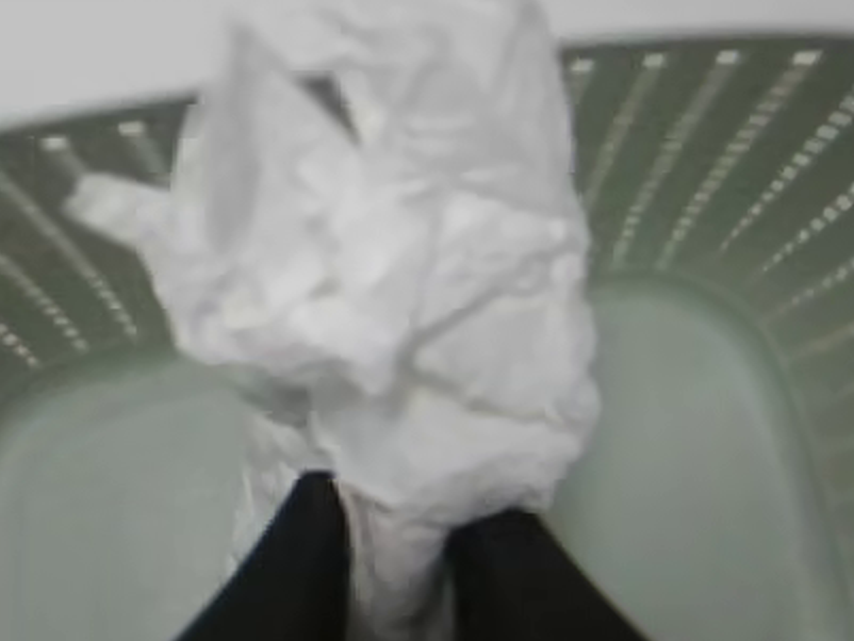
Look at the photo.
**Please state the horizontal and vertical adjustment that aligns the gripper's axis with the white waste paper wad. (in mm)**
Left 2 mm, up 38 mm.

